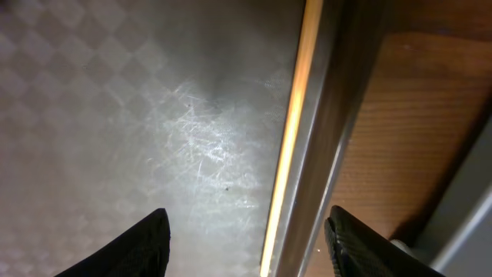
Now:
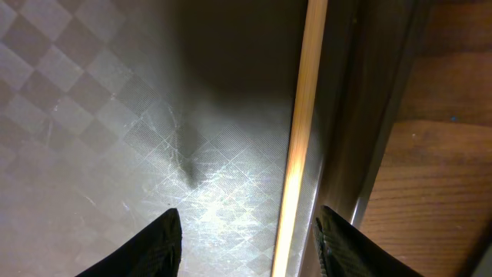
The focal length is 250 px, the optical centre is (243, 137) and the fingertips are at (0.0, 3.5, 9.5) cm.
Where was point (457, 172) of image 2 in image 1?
[441, 86]
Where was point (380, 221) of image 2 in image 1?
[372, 134]
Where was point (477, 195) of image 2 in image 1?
[458, 110]
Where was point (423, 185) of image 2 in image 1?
[412, 98]
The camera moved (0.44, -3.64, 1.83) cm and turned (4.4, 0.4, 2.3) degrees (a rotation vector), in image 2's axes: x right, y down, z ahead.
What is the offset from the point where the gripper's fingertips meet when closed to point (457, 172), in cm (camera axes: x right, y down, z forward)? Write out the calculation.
Same point in image 1: (441, 86)
Lens distortion: small
Corrected for the turn = (441, 86) rotated by (-4.4, -0.4, -2.3) degrees = (434, 98)
Parallax in y = 98 - 172 = -74 px
Pixels from centre = 98 - 137 = -39 px
Depth = (focal length · move down - pixels from centre · move ahead) / parallax = (250 · (-3.64) - (-39) · 1.83) / (-74) = (-910 - (-71.37)) / (-74) = -838.63 / (-74) = 11.3 cm
Right of the camera = (x - centre x) · depth / focal length = (457 - 243) · 11.3 / 250 = 9.7 cm
Down from the camera = (y - centre y) · depth / focal length = (172 - 137) · 11.3 / 250 = 1.6 cm
From the fingertips = (right, down, depth) - fingertips = (9.7, 1.6, 11.3) - (0.0, 3.5, 9.5) = (9.7, -1.9, 1.8) cm
Between the fingers? no
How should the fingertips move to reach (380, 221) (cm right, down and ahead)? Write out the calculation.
Same point in image 1: (372, 134)
Lens distortion: small
Corrected for the turn = (372, 134) rotated by (-4.4, -0.4, -2.3) degrees = (370, 148)
Parallax in y = 148 - 221 = -73 px
Pixels from centre = 148 - 137 = 11 px
Depth = (focal length · move down - pixels from centre · move ahead) / parallax = (250 · (-3.64) - 11 · 1.83) / (-73) = (-910 - 20.13) / (-73) = -930.13 / (-73) = 12.7 cm
Right of the camera = (x - centre x) · depth / focal length = (380 - 243) · 12.7 / 250 = 7.0 cm
Down from the camera = (y - centre y) · depth / focal length = (221 - 137) · 12.7 / 250 = 4.3 cm
From the fingertips = (right, down, depth) - fingertips = (7.0, 4.3, 12.7) - (0.0, 3.5, 9.5) = (7.0, 0.8, 3.2) cm
Between the fingers? no
